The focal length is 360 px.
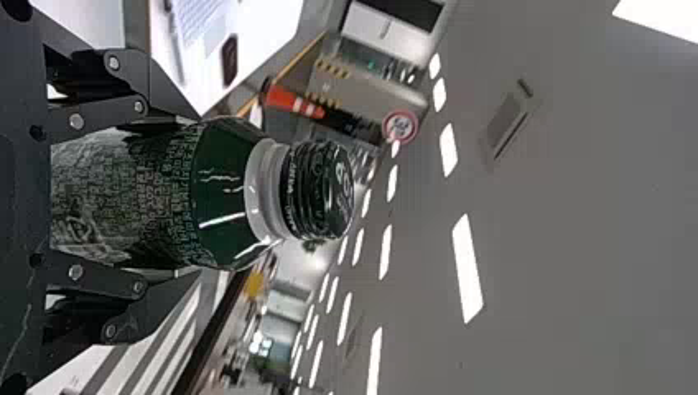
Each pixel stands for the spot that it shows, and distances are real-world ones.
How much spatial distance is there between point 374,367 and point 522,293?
3091mm

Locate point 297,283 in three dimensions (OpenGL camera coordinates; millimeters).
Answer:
(-1541, -2591, -10511)

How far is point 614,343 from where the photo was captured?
176.5 centimetres

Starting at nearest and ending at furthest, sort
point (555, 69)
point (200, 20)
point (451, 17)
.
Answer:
point (200, 20) < point (555, 69) < point (451, 17)

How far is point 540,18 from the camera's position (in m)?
4.007

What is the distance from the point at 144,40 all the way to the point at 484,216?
3445 mm

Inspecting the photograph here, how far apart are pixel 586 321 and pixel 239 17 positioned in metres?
2.253

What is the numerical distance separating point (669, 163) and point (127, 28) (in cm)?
236.3

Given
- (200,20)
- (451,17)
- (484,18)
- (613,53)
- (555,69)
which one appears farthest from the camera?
(451,17)

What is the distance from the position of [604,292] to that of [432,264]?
8.497 feet

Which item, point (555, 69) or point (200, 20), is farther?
point (555, 69)

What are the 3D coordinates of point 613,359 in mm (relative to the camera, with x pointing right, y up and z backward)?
(1303, -809, -1743)

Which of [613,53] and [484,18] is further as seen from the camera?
[484,18]

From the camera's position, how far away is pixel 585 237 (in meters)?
2.185

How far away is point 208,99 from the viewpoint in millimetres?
1046

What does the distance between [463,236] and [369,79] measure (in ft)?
16.441

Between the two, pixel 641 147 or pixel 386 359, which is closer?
pixel 641 147

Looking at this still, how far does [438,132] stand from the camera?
6.394 m

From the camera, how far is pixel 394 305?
5.267m

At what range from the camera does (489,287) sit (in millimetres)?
3036

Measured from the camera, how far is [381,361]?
16.199 ft

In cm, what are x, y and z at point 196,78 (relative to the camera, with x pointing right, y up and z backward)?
(-39.2, 30.4, -91.1)

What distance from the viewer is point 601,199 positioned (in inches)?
85.14
